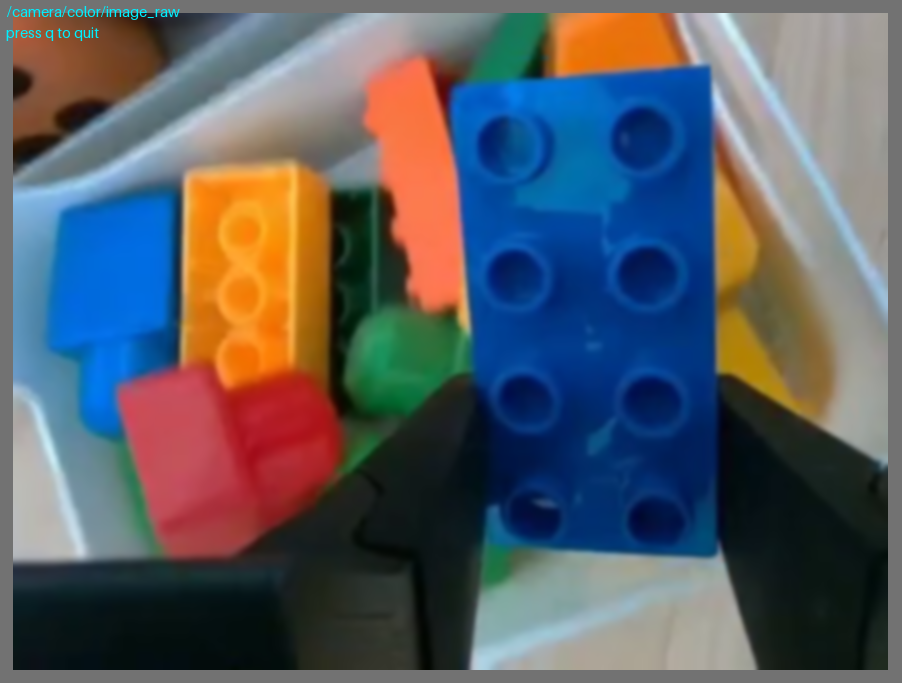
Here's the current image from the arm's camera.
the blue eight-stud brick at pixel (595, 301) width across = 1.2 inches
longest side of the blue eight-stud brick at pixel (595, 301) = 2.4 inches
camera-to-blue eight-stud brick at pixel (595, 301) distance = 3.7 inches
